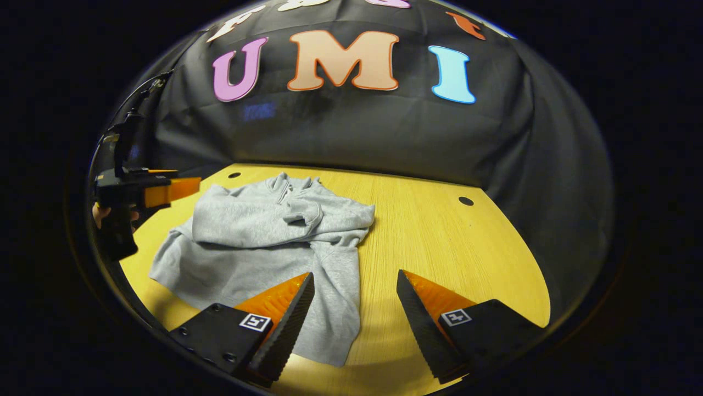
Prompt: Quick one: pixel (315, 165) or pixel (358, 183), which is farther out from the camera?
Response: pixel (315, 165)

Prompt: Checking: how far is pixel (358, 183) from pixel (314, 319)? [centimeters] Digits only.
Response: 45.4

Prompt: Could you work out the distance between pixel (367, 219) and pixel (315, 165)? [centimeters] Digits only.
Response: 42.2

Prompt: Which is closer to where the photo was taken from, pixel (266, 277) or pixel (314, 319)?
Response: pixel (314, 319)

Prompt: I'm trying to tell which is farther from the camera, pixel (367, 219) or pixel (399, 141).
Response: pixel (399, 141)

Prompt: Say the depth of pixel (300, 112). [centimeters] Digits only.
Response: 52.3

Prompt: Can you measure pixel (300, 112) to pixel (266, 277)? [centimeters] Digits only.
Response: 57.2

